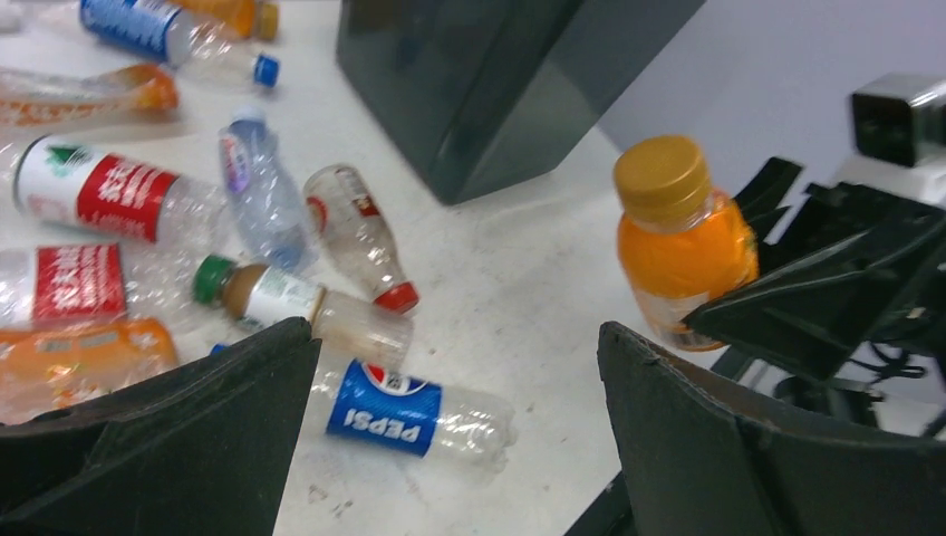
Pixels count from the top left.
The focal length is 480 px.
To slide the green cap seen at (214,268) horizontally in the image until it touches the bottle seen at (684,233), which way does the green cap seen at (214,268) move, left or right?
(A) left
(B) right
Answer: (B)
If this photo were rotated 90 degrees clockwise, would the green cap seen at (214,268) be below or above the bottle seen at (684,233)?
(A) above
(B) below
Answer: (A)
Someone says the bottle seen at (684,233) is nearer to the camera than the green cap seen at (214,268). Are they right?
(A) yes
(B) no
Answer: (A)
